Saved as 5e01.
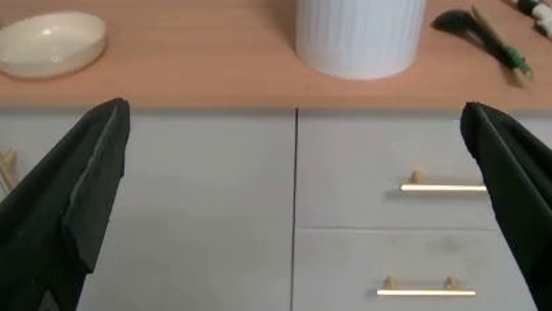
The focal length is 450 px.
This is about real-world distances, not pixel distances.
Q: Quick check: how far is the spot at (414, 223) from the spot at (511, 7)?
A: 33.6 cm.
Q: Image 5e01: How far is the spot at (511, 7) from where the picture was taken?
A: 62.5 cm.
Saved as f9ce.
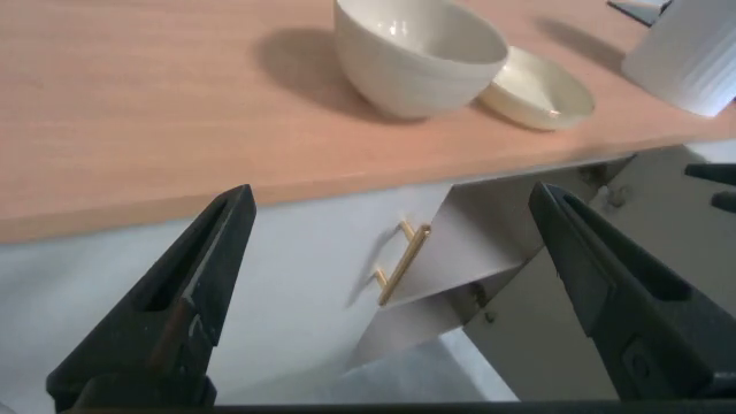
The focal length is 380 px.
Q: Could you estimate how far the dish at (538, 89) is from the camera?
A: 45.5 cm.
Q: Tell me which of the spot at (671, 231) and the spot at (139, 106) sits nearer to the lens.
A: The spot at (139, 106).
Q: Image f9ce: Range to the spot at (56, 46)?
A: 25.2 cm.
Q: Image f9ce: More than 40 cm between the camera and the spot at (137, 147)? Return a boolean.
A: False
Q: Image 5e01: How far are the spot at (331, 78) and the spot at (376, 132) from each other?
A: 8.3 cm.
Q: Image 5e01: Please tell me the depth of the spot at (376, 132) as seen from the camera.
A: 50.6 cm.
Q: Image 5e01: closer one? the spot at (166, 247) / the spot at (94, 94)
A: The spot at (94, 94).
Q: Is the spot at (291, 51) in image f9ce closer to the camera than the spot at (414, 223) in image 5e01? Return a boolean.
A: True
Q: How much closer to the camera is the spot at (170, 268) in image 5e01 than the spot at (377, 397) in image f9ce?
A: 21.1 cm.
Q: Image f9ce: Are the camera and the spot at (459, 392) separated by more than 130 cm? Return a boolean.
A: False
